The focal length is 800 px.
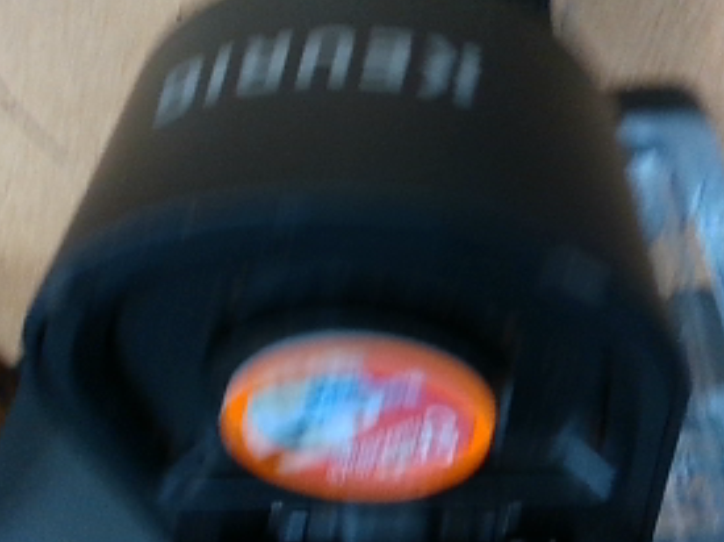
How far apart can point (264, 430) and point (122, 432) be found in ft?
0.11

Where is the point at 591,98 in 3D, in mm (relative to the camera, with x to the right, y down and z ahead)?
(45, -34, 159)

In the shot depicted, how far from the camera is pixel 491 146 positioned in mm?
125

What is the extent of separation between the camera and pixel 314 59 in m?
0.14

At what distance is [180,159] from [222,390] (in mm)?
45

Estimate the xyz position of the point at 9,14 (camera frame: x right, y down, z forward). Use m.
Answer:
(-0.172, -0.125, 0.403)

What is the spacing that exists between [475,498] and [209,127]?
0.323ft

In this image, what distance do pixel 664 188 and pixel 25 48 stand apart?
323 mm

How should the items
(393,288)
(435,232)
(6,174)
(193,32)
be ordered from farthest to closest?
(6,174), (193,32), (393,288), (435,232)

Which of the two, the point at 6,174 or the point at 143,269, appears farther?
the point at 6,174

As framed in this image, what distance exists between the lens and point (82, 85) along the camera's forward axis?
0.43 metres

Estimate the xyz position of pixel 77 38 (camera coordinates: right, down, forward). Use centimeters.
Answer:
(-14.1, -11.6, 41.0)

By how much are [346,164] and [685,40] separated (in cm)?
32.5

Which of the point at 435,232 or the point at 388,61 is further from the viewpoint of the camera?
the point at 388,61

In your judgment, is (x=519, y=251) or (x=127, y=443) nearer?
(x=519, y=251)

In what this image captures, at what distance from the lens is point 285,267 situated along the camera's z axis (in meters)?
0.13

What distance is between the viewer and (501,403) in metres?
0.15

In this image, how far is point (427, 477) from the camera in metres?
0.16

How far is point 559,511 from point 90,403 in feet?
0.34

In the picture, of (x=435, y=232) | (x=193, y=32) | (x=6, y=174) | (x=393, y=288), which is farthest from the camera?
(x=6, y=174)

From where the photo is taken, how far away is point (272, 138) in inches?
4.81

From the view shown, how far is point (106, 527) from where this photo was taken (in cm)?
51.2

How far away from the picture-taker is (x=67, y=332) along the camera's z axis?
5.38 inches
